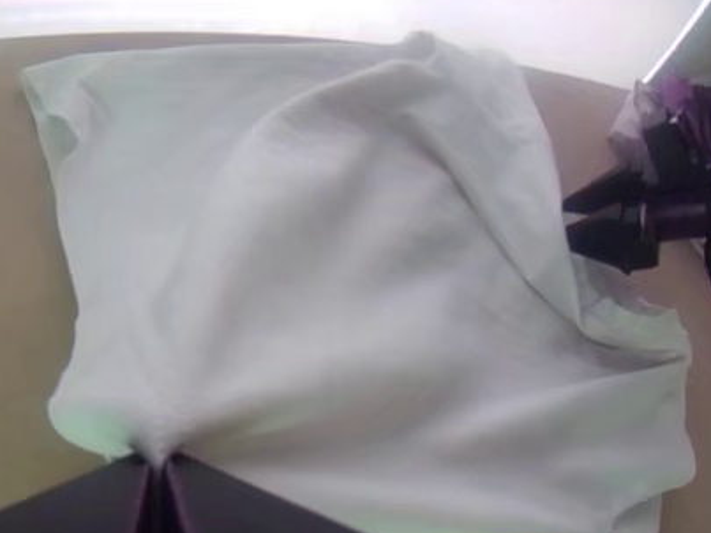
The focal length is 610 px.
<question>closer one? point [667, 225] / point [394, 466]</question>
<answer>point [394, 466]</answer>
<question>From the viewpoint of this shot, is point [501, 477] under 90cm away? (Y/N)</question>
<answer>Y</answer>
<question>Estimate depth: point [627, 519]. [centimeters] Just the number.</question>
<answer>42.5</answer>
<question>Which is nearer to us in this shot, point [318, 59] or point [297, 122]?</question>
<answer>point [297, 122]</answer>
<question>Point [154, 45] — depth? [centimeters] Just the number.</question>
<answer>49.0</answer>
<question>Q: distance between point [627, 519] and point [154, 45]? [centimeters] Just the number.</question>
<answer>55.7</answer>
